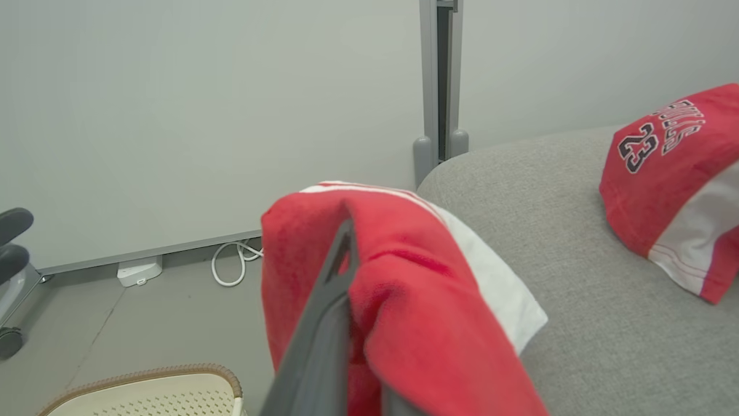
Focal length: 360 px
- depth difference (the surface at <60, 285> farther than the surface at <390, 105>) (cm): 17.4
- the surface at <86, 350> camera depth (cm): 70.1
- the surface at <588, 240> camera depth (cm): 28.4
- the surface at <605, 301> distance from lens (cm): 24.0
